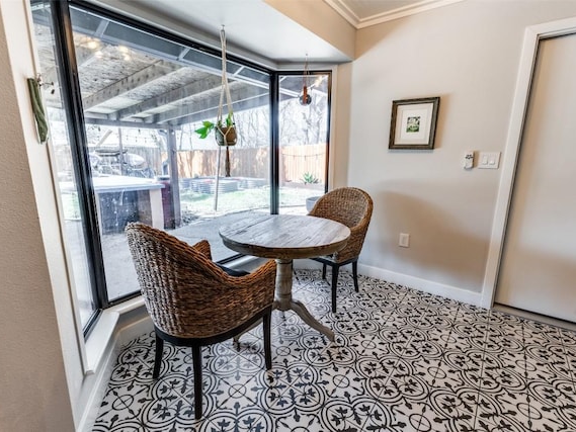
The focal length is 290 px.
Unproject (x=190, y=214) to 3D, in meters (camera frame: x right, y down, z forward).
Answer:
(-0.82, -0.01, 2.40)

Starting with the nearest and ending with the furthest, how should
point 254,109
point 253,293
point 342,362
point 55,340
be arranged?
point 55,340
point 253,293
point 342,362
point 254,109

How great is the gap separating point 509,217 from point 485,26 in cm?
135

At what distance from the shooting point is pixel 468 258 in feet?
7.69

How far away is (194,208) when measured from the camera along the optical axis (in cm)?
243

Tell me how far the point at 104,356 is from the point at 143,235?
90 centimetres

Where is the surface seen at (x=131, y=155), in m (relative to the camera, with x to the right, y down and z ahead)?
(-1.03, -0.40, 1.87)

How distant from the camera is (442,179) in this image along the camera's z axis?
7.69 ft

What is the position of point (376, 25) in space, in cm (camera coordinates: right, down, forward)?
(73, -159, 243)

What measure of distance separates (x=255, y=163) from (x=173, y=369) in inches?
74.5

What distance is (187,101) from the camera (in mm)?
2241

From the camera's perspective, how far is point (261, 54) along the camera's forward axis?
247 cm

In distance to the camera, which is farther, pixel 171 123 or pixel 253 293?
pixel 171 123

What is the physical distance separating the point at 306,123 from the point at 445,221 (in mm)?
1549

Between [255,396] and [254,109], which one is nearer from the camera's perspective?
[255,396]

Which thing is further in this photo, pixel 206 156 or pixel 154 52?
pixel 206 156

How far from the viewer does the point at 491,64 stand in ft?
6.71

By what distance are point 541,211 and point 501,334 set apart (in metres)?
0.90

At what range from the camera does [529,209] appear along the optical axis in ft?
6.91

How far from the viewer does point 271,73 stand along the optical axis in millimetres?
2745

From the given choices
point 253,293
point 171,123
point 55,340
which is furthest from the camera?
point 171,123

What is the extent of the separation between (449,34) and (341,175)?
1.34 meters

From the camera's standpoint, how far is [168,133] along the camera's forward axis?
2.10 meters
